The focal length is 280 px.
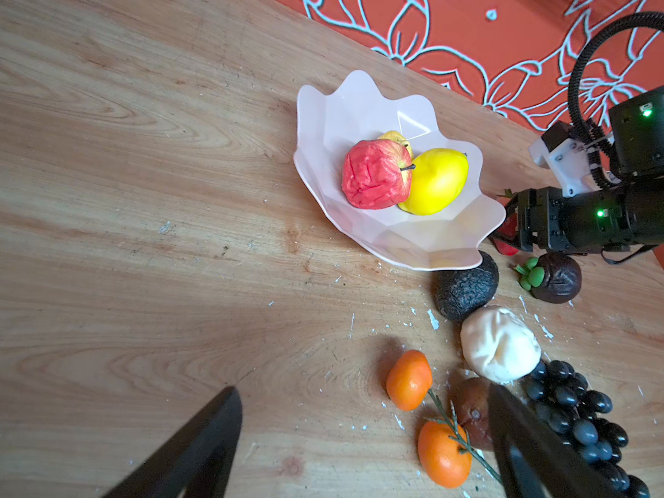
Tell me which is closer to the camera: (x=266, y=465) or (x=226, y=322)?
(x=266, y=465)

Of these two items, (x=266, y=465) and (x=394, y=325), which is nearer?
(x=266, y=465)

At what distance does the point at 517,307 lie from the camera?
1.101 ft

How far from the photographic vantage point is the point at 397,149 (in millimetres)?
272

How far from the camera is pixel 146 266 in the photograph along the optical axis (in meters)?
0.23

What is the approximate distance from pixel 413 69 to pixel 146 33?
1.450 ft

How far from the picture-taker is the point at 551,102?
0.58 m

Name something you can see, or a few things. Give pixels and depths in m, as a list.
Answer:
- fruit bowl (410, 243): 0.300 m

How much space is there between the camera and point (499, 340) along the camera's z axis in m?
0.23

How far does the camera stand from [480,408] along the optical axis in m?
0.22

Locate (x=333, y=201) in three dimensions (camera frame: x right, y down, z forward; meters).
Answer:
(0.003, -0.046, 0.288)

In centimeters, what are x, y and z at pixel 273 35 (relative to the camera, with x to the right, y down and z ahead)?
(-8.5, -30.2, 42.5)

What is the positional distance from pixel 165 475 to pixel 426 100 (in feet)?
1.34

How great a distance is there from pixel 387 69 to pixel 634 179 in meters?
0.40

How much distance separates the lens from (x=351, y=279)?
0.920 feet

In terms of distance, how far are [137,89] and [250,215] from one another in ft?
0.56

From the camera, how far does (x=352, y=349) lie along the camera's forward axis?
0.25m

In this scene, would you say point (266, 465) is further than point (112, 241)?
No
